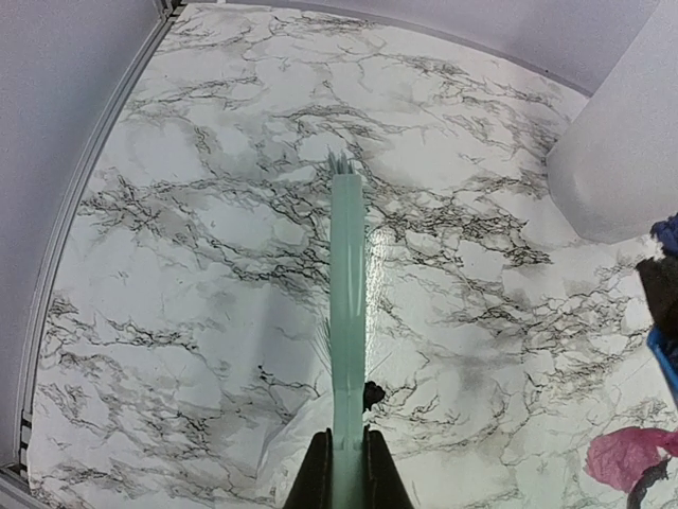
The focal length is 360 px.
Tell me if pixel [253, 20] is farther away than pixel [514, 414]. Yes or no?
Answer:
Yes
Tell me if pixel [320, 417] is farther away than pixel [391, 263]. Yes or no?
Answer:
No
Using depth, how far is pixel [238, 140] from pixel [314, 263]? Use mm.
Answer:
162
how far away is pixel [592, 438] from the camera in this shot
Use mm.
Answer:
323
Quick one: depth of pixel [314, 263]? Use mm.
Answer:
340
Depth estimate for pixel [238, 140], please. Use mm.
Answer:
365
